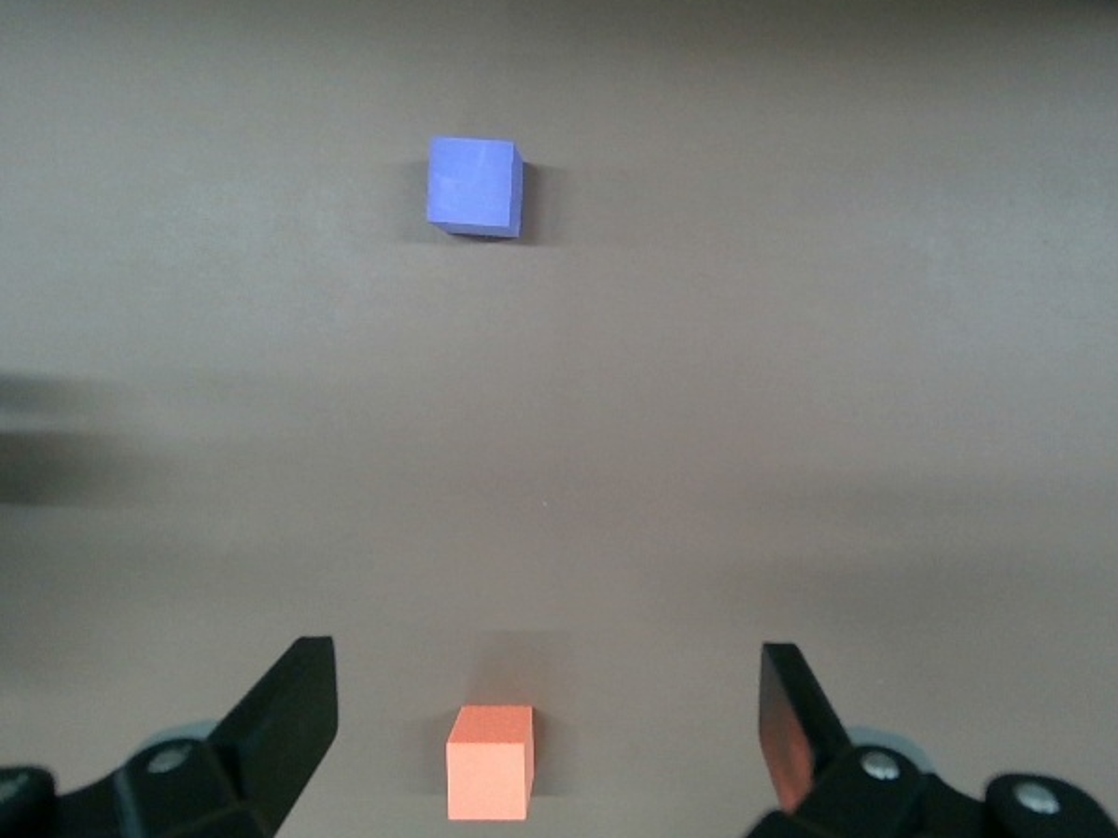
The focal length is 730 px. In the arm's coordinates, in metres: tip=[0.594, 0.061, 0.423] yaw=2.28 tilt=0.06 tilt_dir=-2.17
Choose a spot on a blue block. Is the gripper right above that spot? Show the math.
Blue block: at (475, 174)
Where the gripper would land: (591, 434)
Error right in the picture ≈ -0.079 m
Error up in the picture ≈ 0.194 m
Picture right, in the arm's axes = (cos(yaw), sin(yaw)) = (cos(2.28), sin(2.28)) = (-0.651, 0.759)
Picture up, in the arm's axes = (-sin(yaw), cos(yaw)) = (-0.759, -0.651)
Move = error right × picture right + error up × picture up = -0.079 × (-0.651, 0.759) + 0.194 × (-0.759, -0.651) = (-0.096, -0.186) m
Target = tip + move = (0.594, 0.061) + (-0.096, -0.186) = (0.498, -0.125) m
Length of the move = √((-0.096)² + (-0.186)²) = 0.209 m
Lined up (within 0.02 m)? 0.209 ≥ 0.02, so no
